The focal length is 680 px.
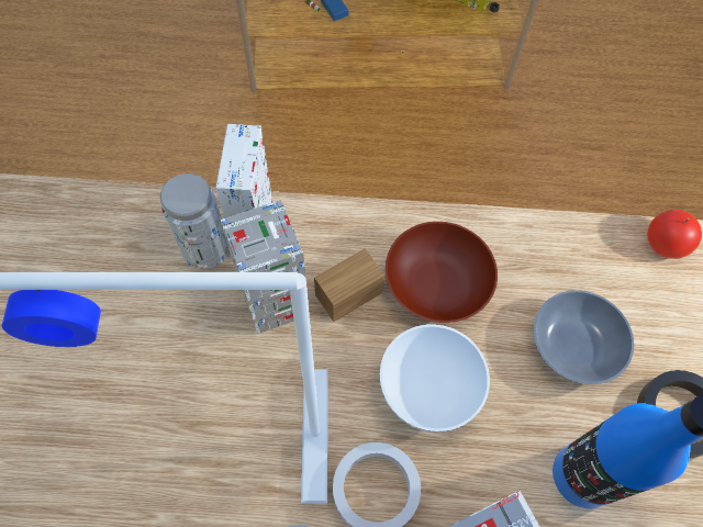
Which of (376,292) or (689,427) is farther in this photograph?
(376,292)

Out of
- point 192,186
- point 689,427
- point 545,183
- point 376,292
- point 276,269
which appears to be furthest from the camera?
point 545,183

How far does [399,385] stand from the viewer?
0.843 meters

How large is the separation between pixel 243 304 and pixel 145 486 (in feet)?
0.826

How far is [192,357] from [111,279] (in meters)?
0.462

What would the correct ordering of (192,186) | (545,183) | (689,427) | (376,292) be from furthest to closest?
(545,183)
(376,292)
(192,186)
(689,427)

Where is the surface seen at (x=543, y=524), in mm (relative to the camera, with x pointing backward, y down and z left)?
(-782, 302, -222)

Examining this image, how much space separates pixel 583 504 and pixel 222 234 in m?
0.545

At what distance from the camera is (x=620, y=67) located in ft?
7.242

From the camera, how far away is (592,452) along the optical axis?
0.683 m

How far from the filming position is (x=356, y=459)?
78.7 centimetres

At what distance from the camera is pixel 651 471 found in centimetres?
61.3

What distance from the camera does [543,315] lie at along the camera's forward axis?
0.876 metres

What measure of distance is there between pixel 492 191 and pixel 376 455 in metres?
1.317

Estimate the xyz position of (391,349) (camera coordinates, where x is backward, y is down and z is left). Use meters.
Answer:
(-0.823, 0.105, -0.049)

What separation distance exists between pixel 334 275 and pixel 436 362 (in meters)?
0.171

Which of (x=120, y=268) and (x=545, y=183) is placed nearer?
(x=120, y=268)

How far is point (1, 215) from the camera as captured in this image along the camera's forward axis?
37.32 inches

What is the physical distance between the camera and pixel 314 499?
77.8 cm

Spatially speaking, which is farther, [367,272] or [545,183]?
[545,183]

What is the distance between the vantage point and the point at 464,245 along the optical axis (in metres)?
0.919

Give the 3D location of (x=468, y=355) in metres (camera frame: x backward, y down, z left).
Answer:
(-0.836, 0.113, -0.145)

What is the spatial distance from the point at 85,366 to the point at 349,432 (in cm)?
34.4
